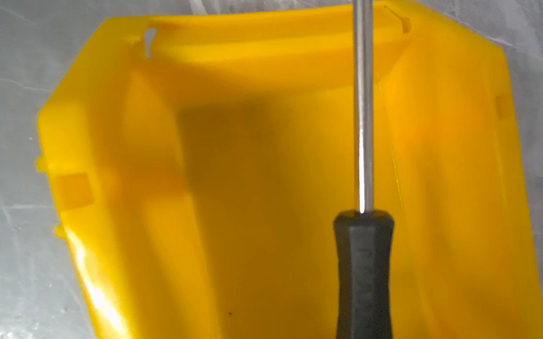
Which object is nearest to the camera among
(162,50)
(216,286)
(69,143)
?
(69,143)

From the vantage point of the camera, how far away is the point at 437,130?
12.1cm

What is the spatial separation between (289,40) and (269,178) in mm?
61

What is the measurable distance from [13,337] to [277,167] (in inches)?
4.73

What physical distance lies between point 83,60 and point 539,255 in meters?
0.232

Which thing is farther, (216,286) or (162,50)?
(216,286)

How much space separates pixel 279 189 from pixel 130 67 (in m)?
0.075

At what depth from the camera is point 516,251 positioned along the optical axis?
8.8cm

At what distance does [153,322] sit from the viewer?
89 millimetres

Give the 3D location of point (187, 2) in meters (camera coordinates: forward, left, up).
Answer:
(0.166, 0.035, 0.071)

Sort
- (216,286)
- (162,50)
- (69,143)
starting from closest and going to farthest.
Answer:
(69,143) < (162,50) < (216,286)

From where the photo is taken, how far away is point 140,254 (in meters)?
0.092

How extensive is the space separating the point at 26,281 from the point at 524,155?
9.88 inches

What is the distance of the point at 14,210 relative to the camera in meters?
0.159

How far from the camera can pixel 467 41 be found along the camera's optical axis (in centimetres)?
9.8

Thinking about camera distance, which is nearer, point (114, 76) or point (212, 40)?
point (114, 76)

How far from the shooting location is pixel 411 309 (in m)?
0.160

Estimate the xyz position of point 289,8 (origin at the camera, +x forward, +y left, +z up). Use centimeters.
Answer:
(16.8, -1.1, 7.4)

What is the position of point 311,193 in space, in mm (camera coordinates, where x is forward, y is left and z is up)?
(161, -21, -11)

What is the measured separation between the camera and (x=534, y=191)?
170mm

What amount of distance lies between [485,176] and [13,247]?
7.16 inches

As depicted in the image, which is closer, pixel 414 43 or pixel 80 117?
pixel 80 117

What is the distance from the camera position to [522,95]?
0.172 metres
